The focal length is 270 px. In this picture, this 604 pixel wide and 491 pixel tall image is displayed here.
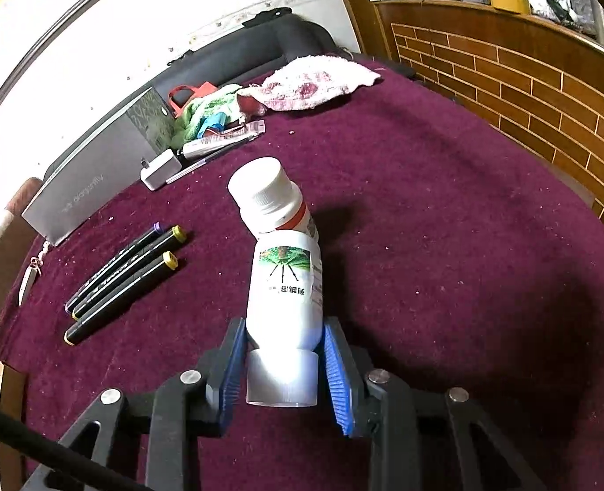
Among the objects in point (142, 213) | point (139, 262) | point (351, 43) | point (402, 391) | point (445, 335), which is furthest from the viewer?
point (351, 43)

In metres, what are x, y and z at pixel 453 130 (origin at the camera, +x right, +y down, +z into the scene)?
(0.125, -0.094, 0.182)

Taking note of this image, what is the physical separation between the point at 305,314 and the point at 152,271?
13.2 centimetres

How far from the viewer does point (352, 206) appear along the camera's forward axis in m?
0.170

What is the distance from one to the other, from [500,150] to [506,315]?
5.12 inches

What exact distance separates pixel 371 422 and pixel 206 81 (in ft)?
4.518

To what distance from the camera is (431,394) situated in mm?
69

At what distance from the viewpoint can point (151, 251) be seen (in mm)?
191

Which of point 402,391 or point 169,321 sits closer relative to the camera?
point 402,391

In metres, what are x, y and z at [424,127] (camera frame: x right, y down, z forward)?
(0.103, -0.099, 0.196)

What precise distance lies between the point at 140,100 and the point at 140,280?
291 mm

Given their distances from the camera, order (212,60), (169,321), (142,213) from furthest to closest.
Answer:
(212,60) → (142,213) → (169,321)

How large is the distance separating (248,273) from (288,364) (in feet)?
0.254

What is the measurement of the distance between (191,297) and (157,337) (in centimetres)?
3.6

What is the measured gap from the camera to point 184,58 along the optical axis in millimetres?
1038

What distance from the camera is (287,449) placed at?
0.093 metres

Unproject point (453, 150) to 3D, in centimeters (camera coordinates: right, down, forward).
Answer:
(11.3, -7.0, 17.0)

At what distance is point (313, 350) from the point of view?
10.7 centimetres

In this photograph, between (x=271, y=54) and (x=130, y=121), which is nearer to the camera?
(x=130, y=121)

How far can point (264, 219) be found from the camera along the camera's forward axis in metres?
0.126

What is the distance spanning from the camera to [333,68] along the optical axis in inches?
10.69

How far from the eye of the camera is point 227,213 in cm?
20.8

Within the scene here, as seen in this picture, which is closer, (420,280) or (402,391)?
(402,391)
